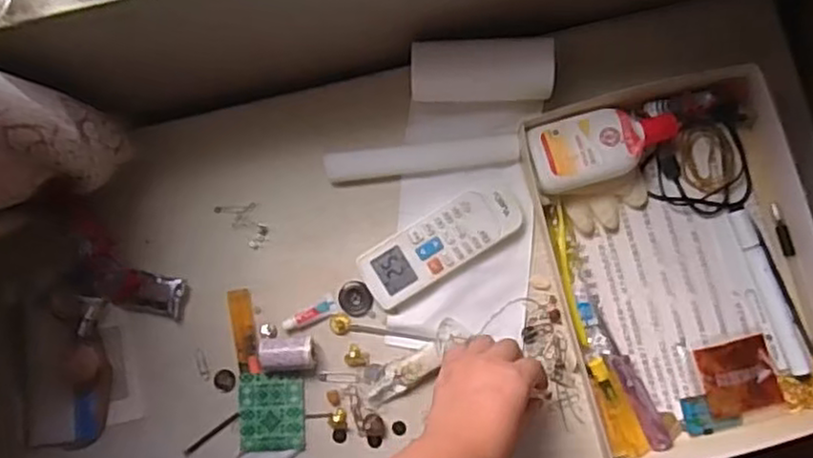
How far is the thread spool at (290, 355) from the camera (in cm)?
61.5
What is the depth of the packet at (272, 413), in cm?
61.8
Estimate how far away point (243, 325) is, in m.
0.63
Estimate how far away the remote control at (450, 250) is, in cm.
62.7
